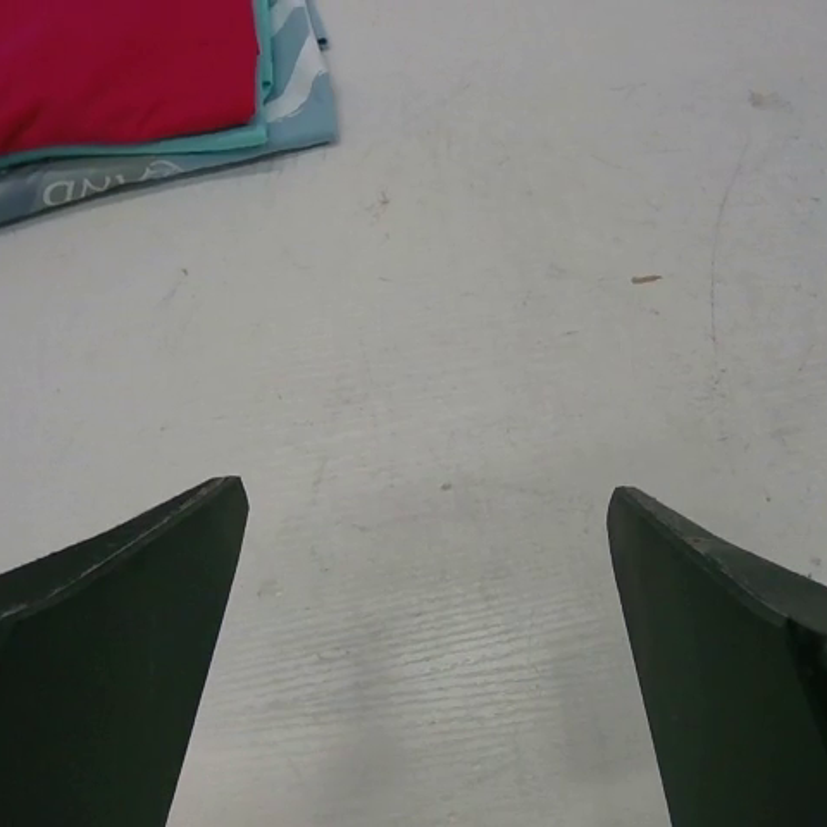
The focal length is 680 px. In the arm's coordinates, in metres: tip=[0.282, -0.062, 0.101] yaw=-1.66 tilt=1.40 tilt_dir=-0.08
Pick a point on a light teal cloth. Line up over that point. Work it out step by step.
Light teal cloth: pixel (248, 136)
Spot straight below the gripper: (445, 602)
Offset right in the image ≈ -0.092 m
Offset up in the image ≈ 0.207 m
Image right, in the arm's axes = (cos(yaw), sin(yaw)) = (cos(-1.66), sin(-1.66)) = (-0.089, -0.996)
Image up, in the arm's axes = (-sin(yaw), cos(yaw)) = (0.996, -0.089)
Move = offset right × image right + offset up × image up = -0.092 × (-0.089, -0.996) + 0.207 × (0.996, -0.089) = (0.214, 0.073) m
New position = tip + move = (0.282, -0.062) + (0.214, 0.073) = (0.496, 0.011) m
Length of the move = √(0.214² + 0.073²) = 0.226 m
Lined up to begin with (within 0.02 m)? 0.226 ≥ 0.02, so no
